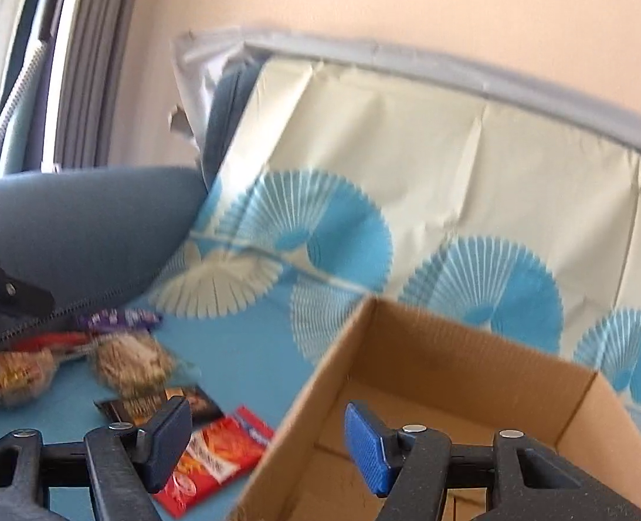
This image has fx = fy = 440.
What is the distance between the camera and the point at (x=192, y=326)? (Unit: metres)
approx. 0.545 metres
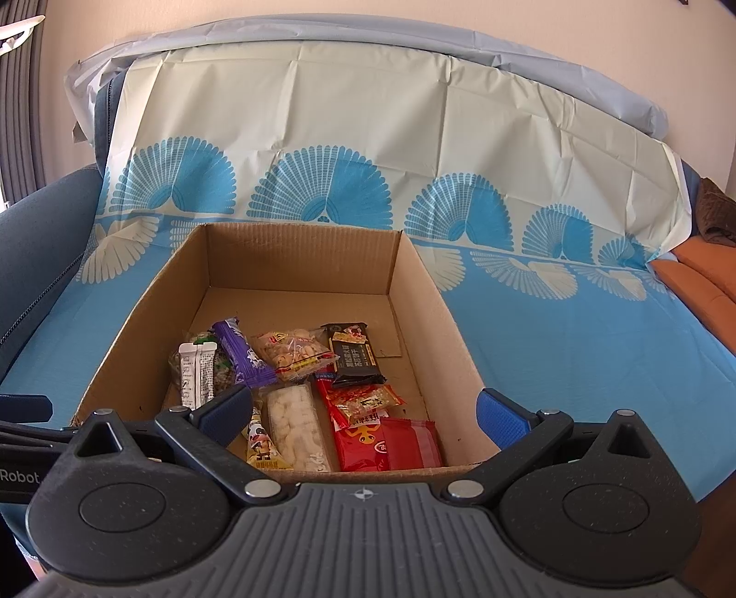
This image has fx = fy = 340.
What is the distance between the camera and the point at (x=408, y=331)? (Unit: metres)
approx. 0.404 metres
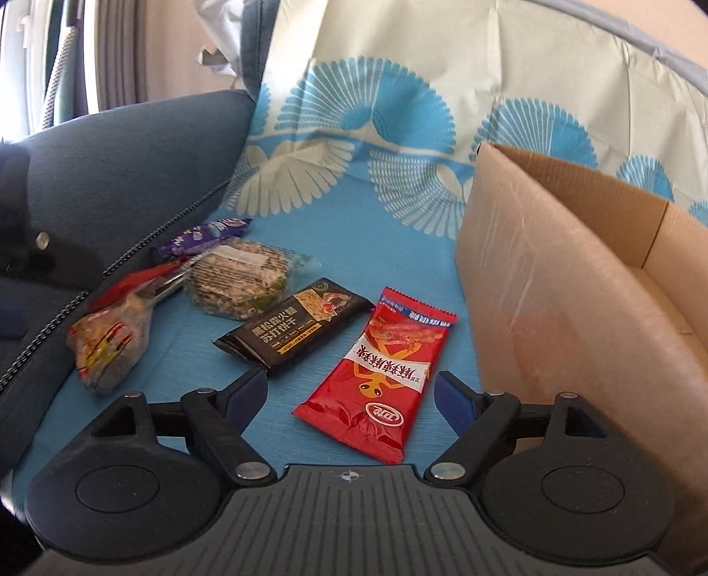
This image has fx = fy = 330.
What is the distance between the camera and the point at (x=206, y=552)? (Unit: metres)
approx. 0.035 metres
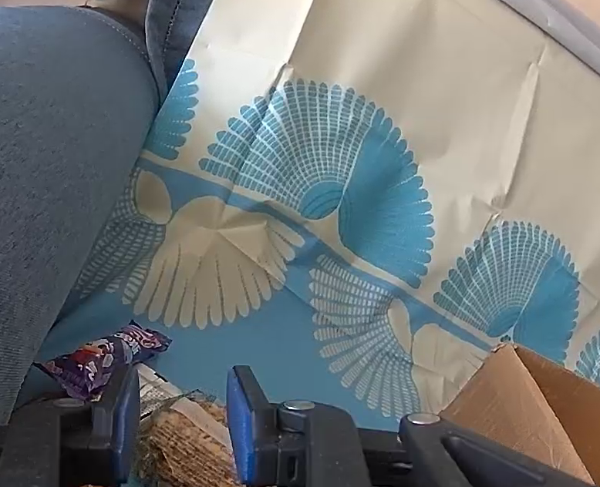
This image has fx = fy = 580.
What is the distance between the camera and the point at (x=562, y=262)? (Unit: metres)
approx. 0.700 metres
